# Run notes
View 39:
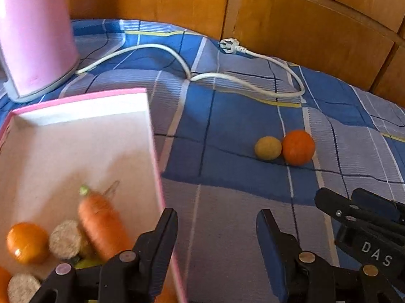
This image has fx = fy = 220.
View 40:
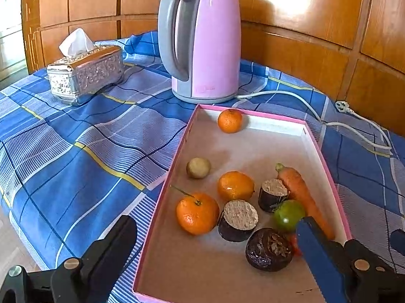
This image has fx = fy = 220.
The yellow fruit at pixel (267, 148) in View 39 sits 22.5 cm from the camera.
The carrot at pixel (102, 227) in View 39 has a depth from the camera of 12.8 cm.
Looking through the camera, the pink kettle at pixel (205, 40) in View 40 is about 34.3 cm away.
